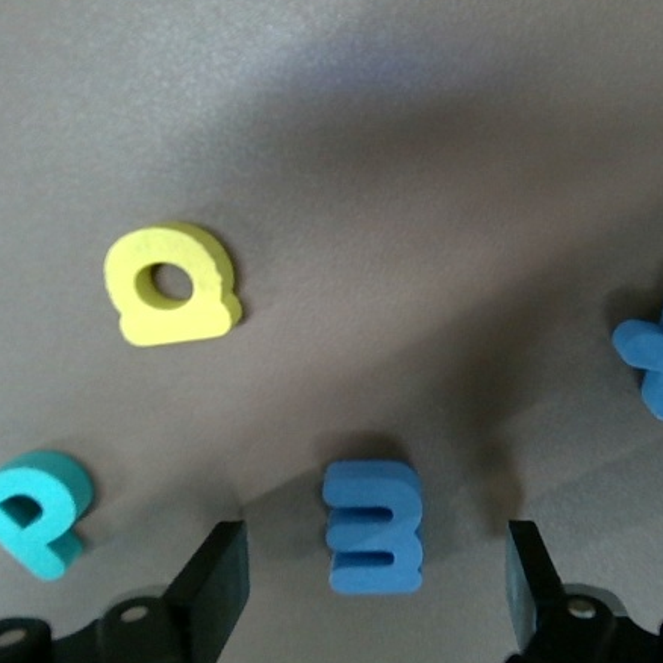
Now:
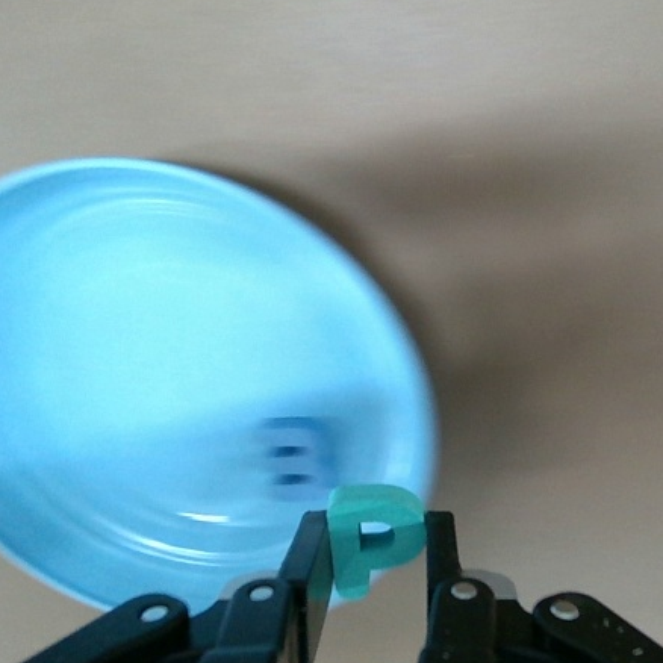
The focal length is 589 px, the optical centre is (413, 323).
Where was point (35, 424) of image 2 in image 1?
out of view
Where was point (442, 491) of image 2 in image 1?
out of view
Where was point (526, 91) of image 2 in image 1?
out of view
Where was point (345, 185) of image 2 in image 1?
out of view
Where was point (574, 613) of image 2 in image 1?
on the gripper
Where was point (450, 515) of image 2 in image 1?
on the gripper
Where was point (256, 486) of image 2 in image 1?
out of view
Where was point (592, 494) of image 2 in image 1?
out of view
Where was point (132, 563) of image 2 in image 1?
out of view
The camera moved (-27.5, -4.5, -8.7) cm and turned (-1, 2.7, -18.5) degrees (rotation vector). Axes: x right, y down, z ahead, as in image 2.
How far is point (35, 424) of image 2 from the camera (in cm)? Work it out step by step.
Same point in image 1: out of view, so can't triangulate
Estimated depth ≈ 23.8 cm
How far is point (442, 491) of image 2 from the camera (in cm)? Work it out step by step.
Same point in image 1: out of view, so can't triangulate
Estimated depth ≈ 24.7 cm
